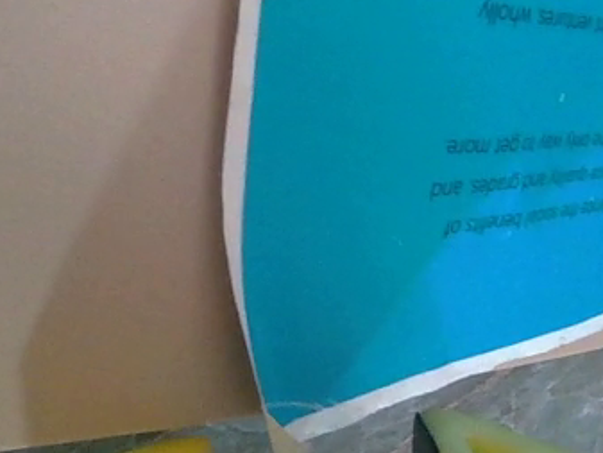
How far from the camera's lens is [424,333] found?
0.114 m

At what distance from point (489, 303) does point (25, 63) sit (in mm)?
85

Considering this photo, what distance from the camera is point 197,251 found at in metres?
0.087

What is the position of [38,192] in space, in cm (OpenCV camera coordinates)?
(-2.8, -0.4, 7.4)

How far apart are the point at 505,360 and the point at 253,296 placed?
0.203ft

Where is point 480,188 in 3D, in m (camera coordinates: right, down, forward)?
(0.028, -0.006, 0.109)

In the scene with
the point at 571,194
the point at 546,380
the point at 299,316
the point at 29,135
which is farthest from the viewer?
the point at 546,380

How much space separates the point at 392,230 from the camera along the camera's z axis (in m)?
0.101

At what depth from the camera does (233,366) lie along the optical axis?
9.7cm

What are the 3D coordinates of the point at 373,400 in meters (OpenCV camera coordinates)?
(0.011, 0.027, 0.112)

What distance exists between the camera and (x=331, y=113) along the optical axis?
8.7 cm

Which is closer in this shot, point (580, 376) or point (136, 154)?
point (136, 154)

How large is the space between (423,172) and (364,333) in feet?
0.083

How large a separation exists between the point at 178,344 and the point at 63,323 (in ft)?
0.051

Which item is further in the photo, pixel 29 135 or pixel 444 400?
pixel 444 400

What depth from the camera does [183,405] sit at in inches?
3.71

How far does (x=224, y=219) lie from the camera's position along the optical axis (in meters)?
0.085

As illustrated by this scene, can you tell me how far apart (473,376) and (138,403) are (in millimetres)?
71

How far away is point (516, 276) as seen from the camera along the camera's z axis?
0.405 ft

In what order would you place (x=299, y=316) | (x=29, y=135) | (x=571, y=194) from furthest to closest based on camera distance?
(x=571, y=194) > (x=299, y=316) > (x=29, y=135)

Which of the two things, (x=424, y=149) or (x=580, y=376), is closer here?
(x=424, y=149)

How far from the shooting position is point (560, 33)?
0.108 metres

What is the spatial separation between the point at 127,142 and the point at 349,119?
0.093ft
